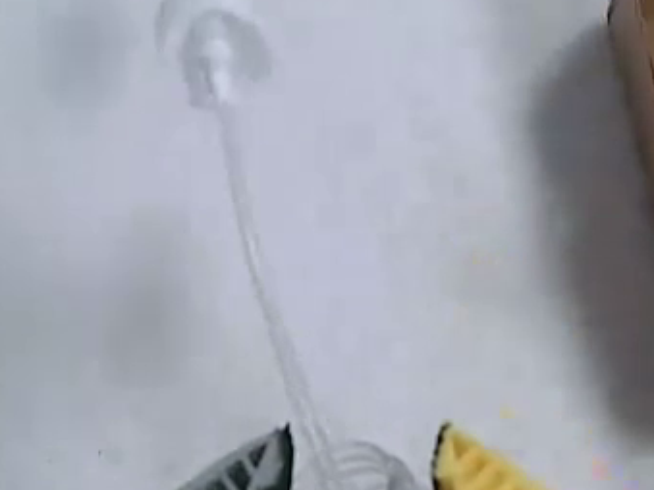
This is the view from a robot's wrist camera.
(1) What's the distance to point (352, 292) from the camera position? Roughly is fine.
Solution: about 31 centimeters
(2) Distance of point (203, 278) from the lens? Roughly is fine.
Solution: about 32 centimeters
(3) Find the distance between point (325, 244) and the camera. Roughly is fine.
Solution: about 31 centimeters
